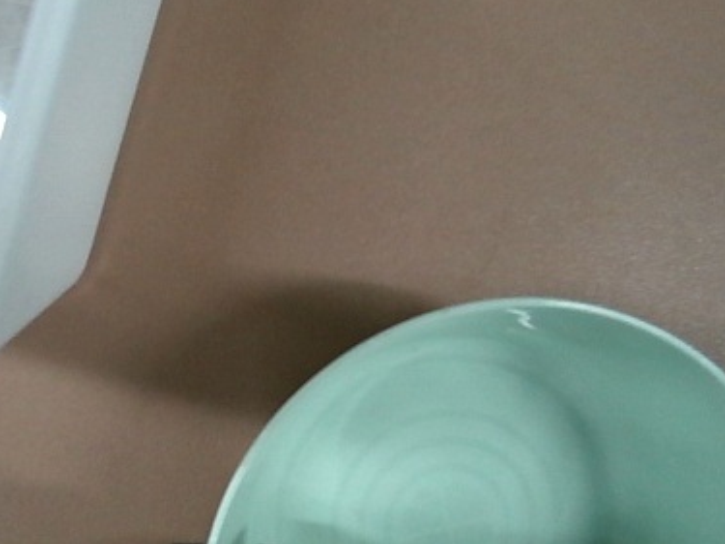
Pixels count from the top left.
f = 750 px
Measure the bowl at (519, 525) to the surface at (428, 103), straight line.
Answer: Roughly 10.6 centimeters.
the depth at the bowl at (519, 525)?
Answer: Roughly 18.9 centimeters.
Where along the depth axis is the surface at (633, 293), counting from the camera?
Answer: Roughly 19.2 centimeters.
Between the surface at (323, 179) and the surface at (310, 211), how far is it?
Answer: Roughly 0.8 centimeters.
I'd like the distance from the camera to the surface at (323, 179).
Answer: Roughly 17.7 centimeters.
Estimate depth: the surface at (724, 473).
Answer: Roughly 16.2 centimeters.
